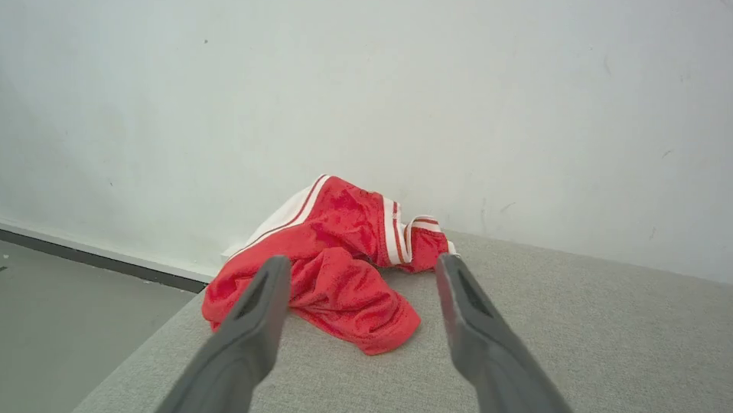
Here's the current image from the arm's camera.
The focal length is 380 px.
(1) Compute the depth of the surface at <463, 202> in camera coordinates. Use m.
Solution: Close to 0.657 metres.
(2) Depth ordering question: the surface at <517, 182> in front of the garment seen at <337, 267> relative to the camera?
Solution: no
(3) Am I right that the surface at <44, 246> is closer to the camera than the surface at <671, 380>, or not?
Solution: no
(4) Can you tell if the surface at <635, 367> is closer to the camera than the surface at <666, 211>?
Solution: yes
